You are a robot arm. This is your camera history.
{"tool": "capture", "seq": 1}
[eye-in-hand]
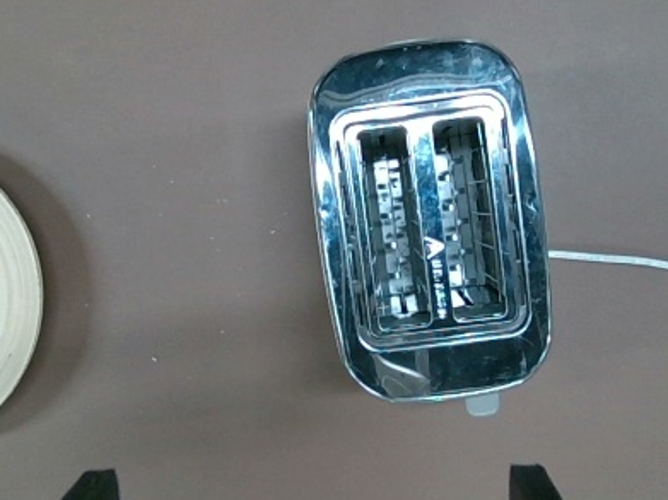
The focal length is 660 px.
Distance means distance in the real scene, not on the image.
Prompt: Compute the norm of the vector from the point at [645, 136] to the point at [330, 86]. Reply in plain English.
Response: Straight-line distance, the point at [645, 136] to the point at [330, 86]: 34 centimetres.

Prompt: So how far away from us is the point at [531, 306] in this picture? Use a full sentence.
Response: The camera depth at the point at [531, 306] is 45 centimetres.

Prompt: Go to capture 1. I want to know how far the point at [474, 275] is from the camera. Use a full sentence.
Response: The camera depth at the point at [474, 275] is 52 centimetres.

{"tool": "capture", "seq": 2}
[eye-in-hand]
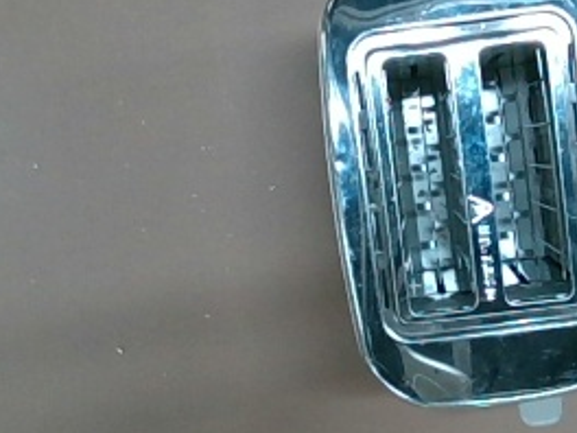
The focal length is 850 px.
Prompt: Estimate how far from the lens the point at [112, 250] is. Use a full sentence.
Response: In this image, the depth of the point at [112, 250] is roughly 67 centimetres.

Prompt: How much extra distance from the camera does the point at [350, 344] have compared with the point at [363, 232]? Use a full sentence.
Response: Compared with the point at [363, 232], the point at [350, 344] is farther from the lens by 19 centimetres.

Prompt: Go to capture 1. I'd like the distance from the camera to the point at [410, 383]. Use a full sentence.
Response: The point at [410, 383] sits 46 centimetres from the camera.

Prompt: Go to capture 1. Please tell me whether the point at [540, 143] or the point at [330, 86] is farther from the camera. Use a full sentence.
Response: In terms of distance to the camera, between the point at [540, 143] and the point at [330, 86] the larger belongs to the point at [540, 143].

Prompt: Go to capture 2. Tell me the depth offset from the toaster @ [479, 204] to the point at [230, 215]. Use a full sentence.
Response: Relative to the toaster @ [479, 204], the point at [230, 215] is further back by 20 centimetres.

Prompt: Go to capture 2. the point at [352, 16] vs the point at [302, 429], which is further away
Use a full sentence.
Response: Of the point at [352, 16] and the point at [302, 429], the one sitting further away is the point at [302, 429].

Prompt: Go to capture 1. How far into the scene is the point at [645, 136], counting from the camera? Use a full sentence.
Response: Relative to the camera, the point at [645, 136] sits at a depth of 61 centimetres.

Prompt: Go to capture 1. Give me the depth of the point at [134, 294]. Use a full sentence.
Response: From the lens, the point at [134, 294] is about 66 centimetres away.

